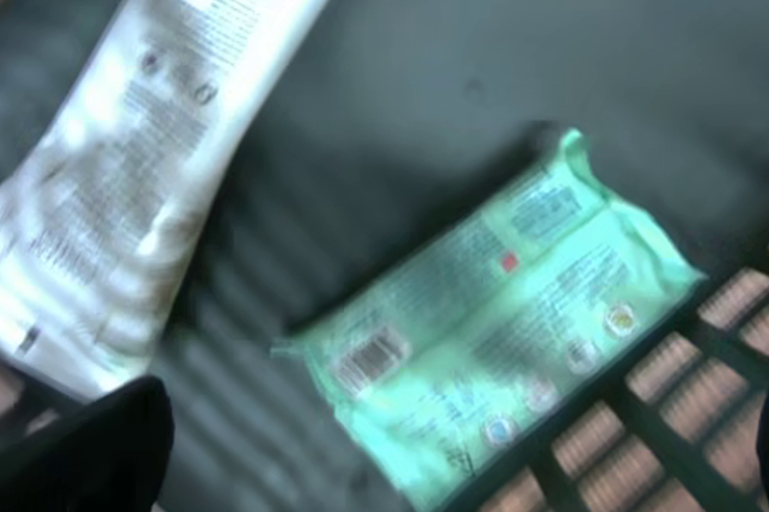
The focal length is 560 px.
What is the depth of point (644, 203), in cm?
22.0
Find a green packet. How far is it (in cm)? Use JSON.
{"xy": [475, 335], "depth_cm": 19.4}
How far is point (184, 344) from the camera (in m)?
0.204
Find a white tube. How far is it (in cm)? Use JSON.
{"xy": [50, 280], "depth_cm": 17.1}
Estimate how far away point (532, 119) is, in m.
0.213
